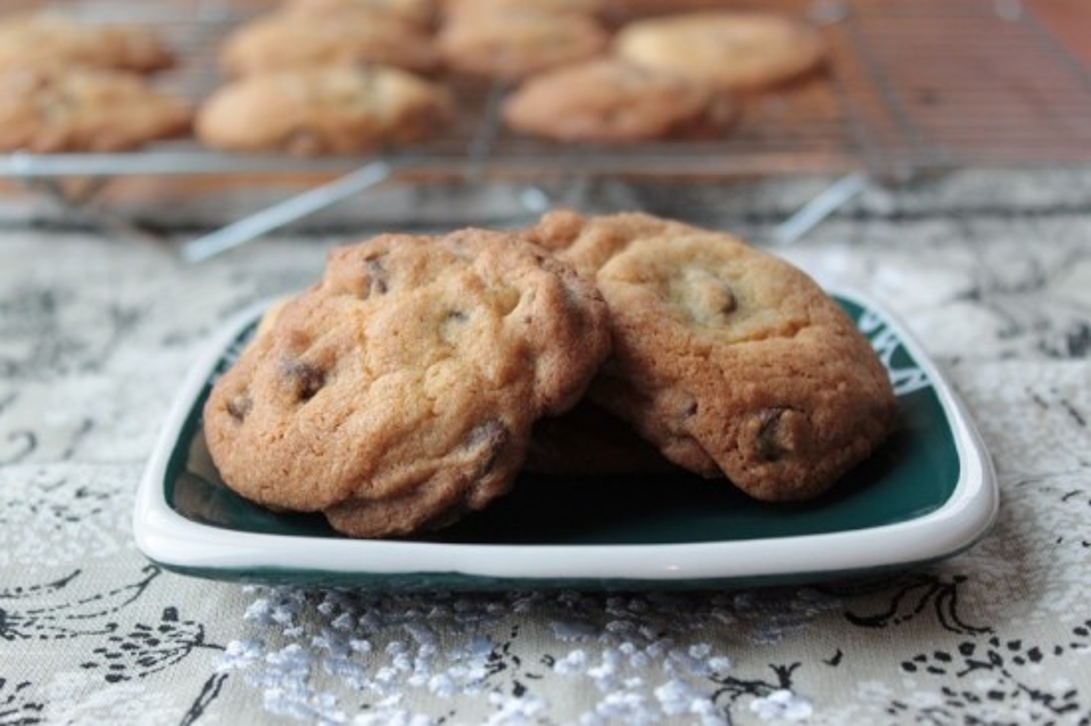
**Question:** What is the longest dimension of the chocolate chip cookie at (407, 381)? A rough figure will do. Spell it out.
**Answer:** seven centimetres

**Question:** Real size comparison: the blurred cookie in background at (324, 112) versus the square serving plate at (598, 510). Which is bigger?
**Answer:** the square serving plate

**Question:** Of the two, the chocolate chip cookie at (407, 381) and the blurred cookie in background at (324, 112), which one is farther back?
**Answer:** the blurred cookie in background

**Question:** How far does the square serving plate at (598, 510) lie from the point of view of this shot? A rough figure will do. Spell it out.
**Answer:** thirty-seven centimetres

